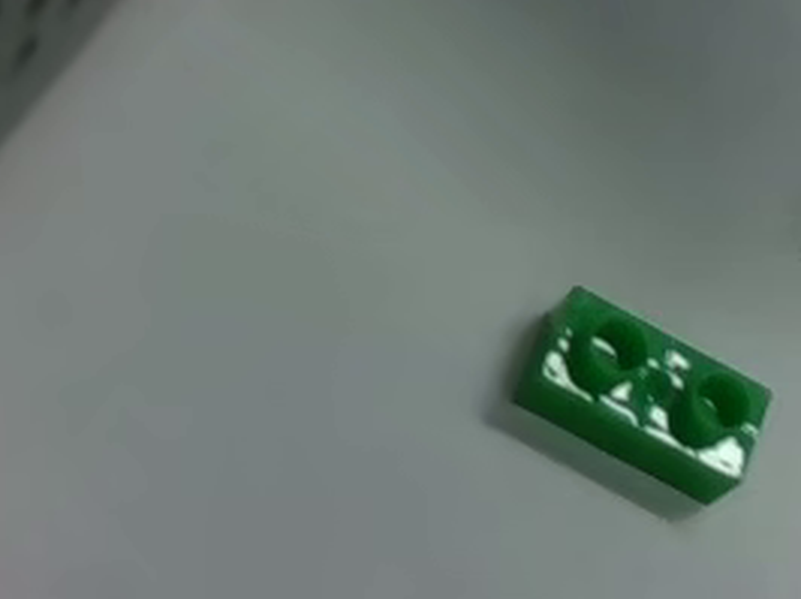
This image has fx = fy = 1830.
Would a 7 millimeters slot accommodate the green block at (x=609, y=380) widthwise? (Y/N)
N
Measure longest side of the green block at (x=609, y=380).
about 32 millimeters
